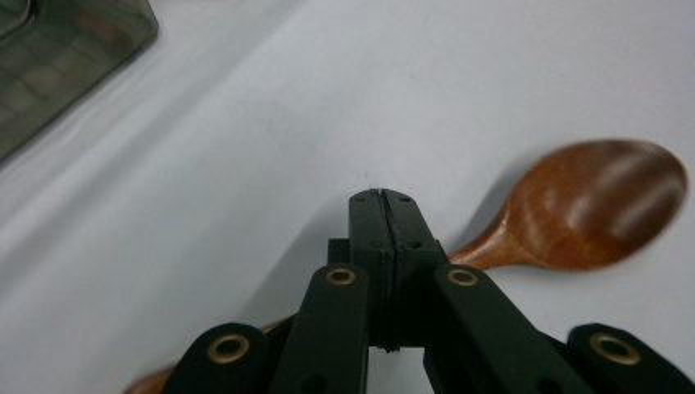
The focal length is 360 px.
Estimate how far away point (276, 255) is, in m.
0.114
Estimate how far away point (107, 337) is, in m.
0.099
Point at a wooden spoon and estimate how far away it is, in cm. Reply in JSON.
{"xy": [594, 201], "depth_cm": 12.1}
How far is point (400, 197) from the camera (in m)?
0.097
